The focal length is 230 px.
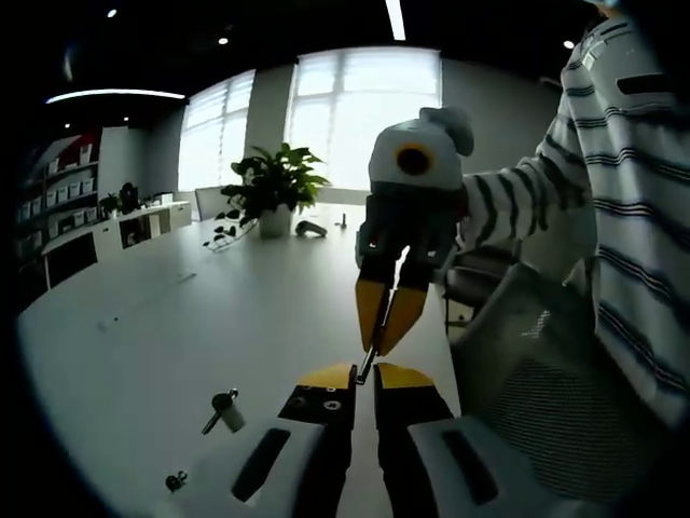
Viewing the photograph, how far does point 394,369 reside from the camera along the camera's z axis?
104 millimetres

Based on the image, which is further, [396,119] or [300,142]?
[300,142]

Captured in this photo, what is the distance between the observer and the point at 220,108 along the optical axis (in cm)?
238.5

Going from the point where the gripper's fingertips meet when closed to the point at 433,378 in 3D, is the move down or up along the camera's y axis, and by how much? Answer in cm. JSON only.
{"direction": "down", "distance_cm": 8.6}

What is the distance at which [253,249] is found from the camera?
0.662m

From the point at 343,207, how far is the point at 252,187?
1.045 m

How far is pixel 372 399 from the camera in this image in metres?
0.220

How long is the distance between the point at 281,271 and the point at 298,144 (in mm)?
2396

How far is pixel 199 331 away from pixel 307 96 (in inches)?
111.93

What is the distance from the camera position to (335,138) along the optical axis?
89.42 inches

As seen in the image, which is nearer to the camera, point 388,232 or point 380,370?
point 380,370

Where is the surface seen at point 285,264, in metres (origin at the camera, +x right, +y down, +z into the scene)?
(-0.196, 0.003, 0.566)

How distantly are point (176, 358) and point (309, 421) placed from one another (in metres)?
0.295

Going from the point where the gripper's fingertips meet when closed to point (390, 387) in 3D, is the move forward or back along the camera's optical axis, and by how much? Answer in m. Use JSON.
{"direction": "back", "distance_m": 0.031}

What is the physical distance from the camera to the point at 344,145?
2277 millimetres

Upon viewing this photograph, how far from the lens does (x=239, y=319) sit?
12.99 inches

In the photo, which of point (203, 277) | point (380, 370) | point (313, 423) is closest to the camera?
point (313, 423)

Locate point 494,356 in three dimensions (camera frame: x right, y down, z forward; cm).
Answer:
(17.5, 12.2, 24.5)

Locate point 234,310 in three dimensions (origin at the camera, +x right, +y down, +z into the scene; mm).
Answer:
(-223, 82, 352)

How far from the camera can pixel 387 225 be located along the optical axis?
0.177 m

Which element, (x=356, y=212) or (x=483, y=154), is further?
(x=483, y=154)

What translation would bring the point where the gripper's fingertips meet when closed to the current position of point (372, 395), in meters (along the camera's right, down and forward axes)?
(0.009, 0.090, 0.111)

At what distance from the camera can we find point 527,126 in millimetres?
1714

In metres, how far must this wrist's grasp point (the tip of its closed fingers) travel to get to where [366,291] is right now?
0.053

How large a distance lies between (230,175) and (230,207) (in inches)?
64.49

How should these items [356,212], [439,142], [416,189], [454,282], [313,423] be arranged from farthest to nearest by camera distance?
[356,212], [454,282], [416,189], [439,142], [313,423]

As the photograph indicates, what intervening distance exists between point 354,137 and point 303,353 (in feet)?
8.087
